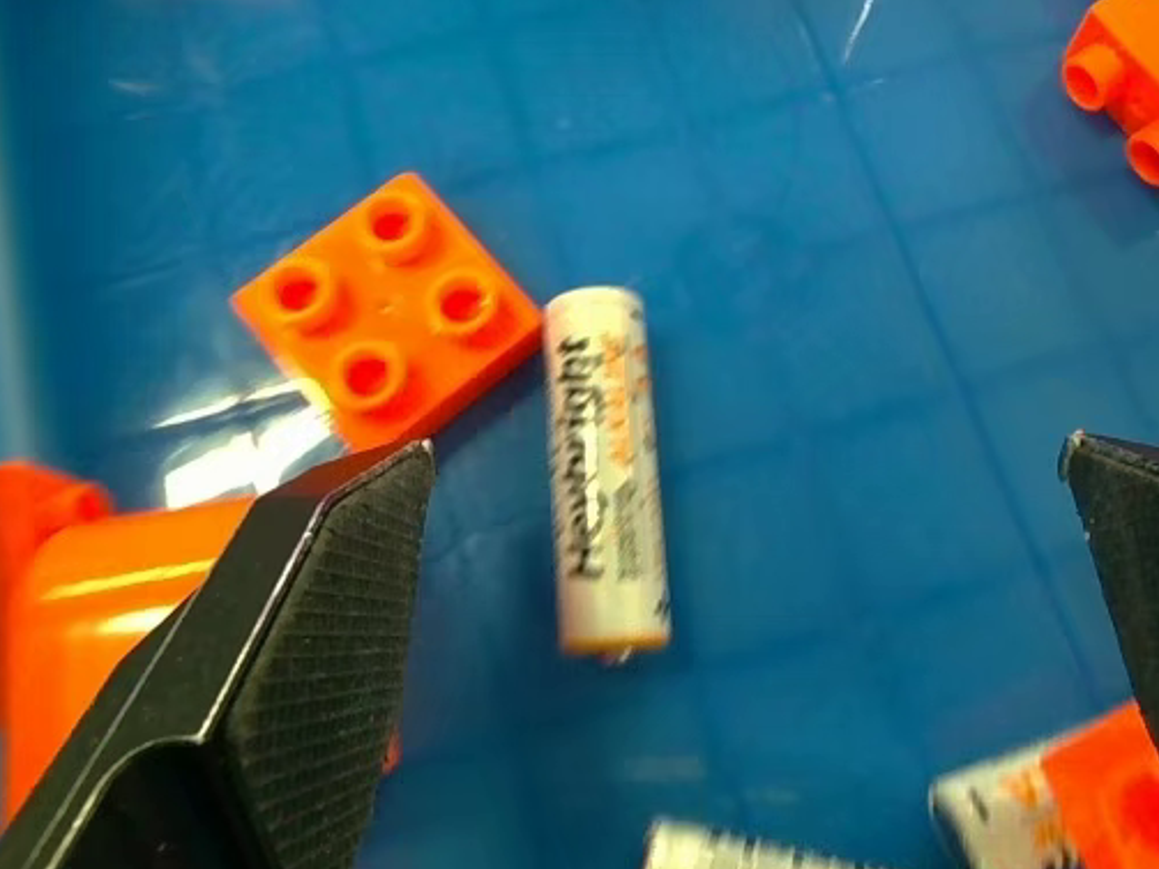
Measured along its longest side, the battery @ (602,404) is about 5.0 cm.
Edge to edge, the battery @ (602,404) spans 1.4 cm.
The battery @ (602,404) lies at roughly 12.2 cm from the camera.
